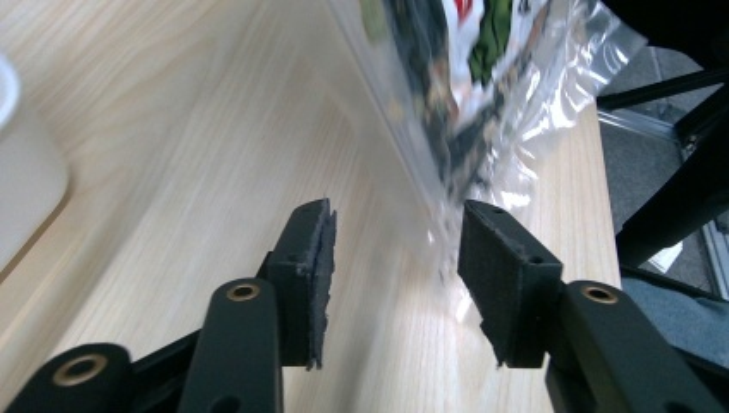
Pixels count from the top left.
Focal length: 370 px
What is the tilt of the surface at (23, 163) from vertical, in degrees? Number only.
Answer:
10
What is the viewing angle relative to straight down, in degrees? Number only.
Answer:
31
